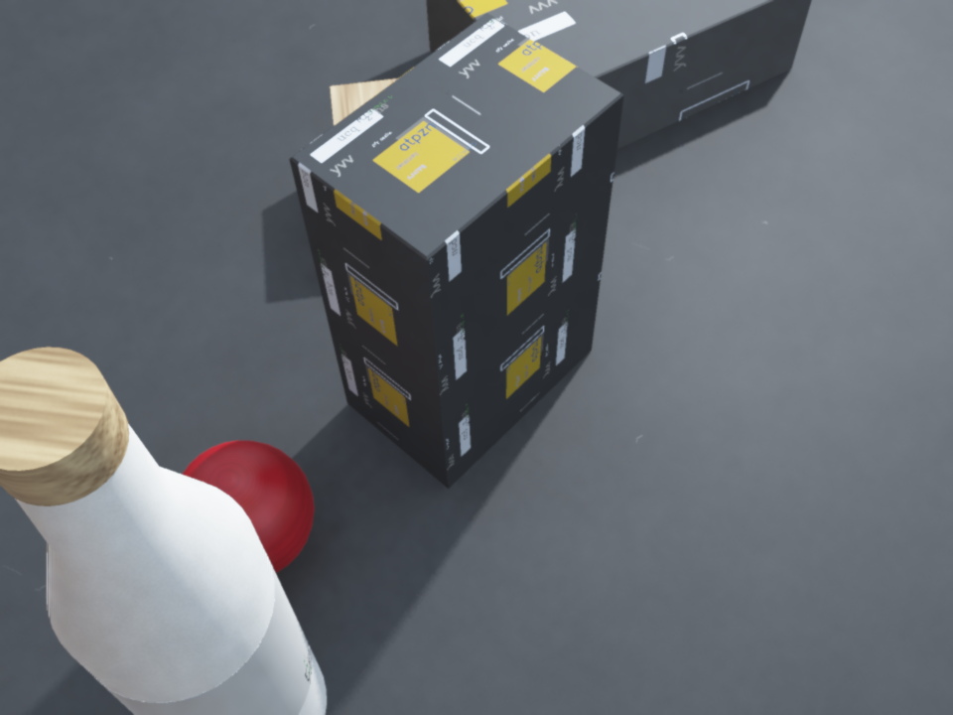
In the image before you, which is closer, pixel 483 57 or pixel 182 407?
pixel 483 57

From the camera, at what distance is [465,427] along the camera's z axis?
17.36 inches

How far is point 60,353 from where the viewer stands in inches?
9.20

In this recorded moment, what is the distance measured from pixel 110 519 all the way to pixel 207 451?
7.24 inches

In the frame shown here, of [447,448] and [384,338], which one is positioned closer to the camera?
[384,338]

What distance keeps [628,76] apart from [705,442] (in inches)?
7.36

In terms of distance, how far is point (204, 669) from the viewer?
0.975 feet

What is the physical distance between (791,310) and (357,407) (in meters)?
0.212

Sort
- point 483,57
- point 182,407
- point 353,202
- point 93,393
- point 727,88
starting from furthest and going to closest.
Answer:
point 727,88 → point 182,407 → point 483,57 → point 353,202 → point 93,393

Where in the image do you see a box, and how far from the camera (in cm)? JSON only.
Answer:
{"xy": [463, 239], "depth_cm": 34.4}

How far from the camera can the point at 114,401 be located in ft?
0.770

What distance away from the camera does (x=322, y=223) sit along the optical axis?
37.5 cm

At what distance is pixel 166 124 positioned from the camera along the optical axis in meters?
0.593

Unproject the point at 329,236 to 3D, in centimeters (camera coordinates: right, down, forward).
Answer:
(-5.2, -4.2, 37.8)

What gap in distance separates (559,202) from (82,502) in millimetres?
206

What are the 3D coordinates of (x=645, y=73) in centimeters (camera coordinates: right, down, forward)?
(8.5, -14.2, 53.9)

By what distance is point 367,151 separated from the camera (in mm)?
359

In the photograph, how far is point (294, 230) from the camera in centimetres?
55.0
